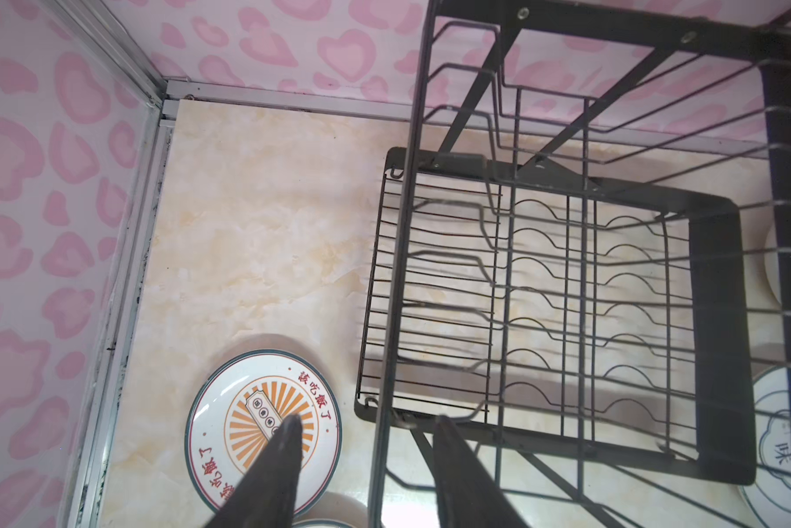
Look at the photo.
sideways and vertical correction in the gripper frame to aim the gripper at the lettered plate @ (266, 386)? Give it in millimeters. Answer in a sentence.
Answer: To center the lettered plate @ (266, 386) on the tool axis, the gripper moves 120 millimeters to the left and 198 millimeters down.
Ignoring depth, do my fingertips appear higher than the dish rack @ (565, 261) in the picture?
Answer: No.
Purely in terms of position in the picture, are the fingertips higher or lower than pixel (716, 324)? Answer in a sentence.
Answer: The fingertips are lower in the picture.
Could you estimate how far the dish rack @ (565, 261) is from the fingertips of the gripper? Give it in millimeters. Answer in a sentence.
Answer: Measured at the fingertips, my distance to the dish rack @ (565, 261) is 392 millimeters.
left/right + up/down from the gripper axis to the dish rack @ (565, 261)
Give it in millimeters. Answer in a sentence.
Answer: The alignment correction needed for the dish rack @ (565, 261) in the gripper frame is 260 millimeters to the right and 83 millimeters down.
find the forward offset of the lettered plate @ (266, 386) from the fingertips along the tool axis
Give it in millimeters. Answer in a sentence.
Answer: Measured along the approach axis, the fingertips are short of the lettered plate @ (266, 386) by 194 millimeters.
